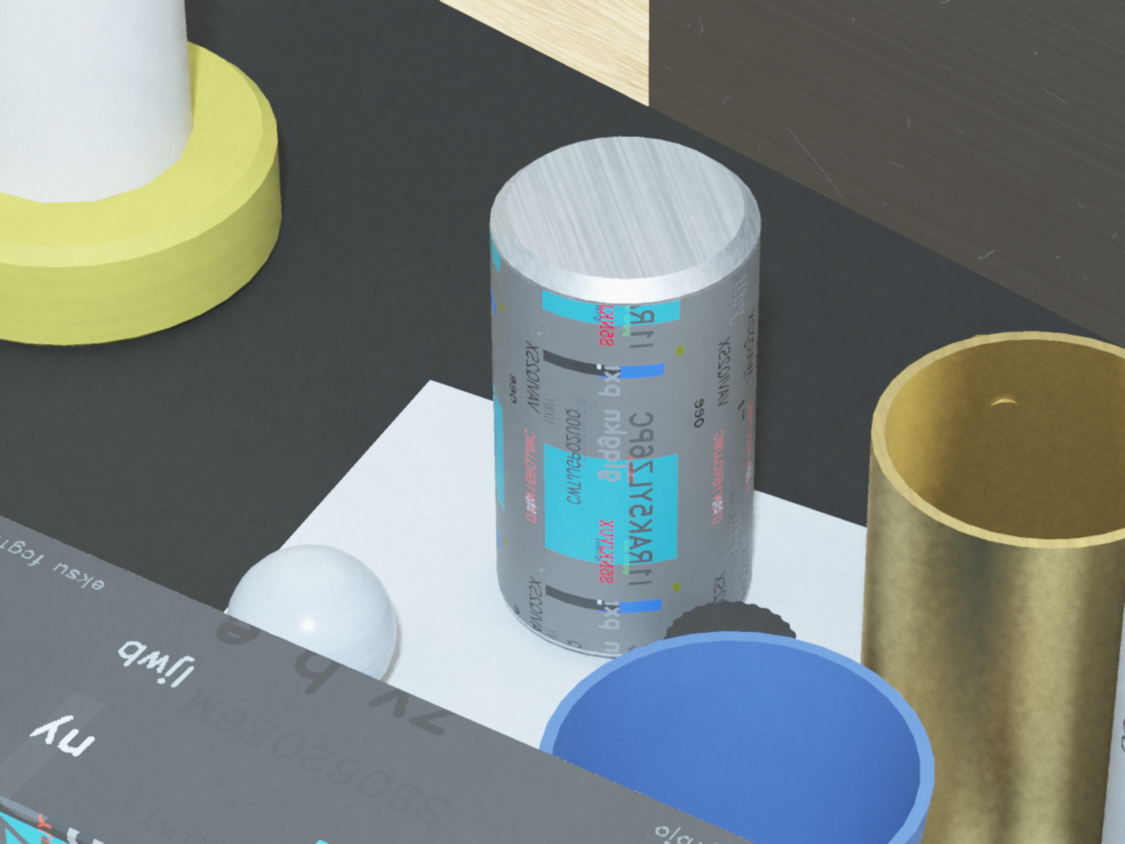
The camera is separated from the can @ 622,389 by 1110 mm.
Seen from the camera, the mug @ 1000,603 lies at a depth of 1043 mm.
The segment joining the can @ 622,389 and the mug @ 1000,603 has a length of 119 mm.
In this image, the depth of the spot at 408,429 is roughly 1243 mm.
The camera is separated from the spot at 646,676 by 1011 mm.
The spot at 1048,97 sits 1563 mm from the camera.
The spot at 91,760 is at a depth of 730 mm.
